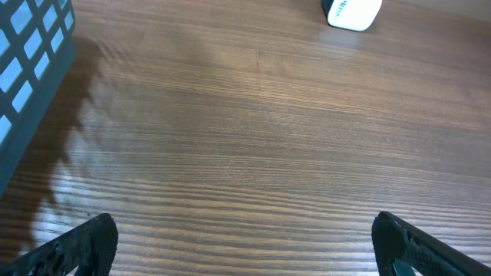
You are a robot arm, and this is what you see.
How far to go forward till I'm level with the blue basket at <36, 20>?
5.7 in more.
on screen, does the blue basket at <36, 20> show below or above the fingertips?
The blue basket at <36, 20> appears above the fingertips in the frame.
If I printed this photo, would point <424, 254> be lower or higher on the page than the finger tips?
In the photo, point <424, 254> appears lower than the finger tips.
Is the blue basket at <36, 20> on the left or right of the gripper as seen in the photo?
Left, judging by the image.
